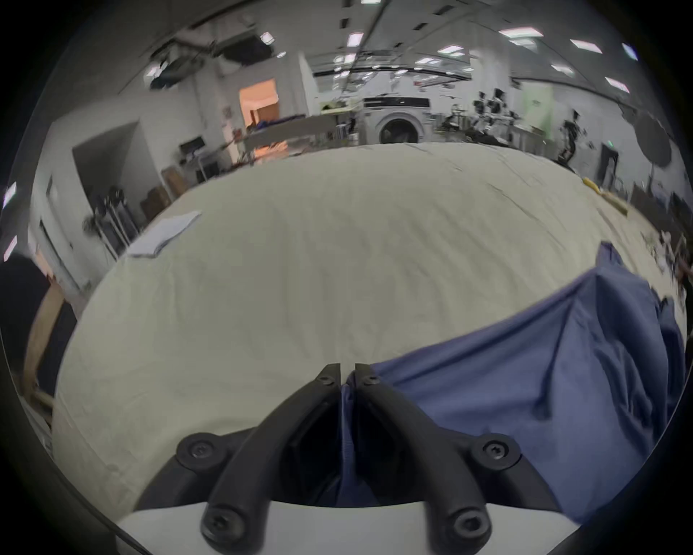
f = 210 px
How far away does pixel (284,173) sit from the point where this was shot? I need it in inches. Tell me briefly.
19.0 in.

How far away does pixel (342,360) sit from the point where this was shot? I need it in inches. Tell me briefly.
4.9 in.

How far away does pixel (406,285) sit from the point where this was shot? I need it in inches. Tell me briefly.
6.5 in.

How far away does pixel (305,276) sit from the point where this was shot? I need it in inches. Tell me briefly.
7.3 in.

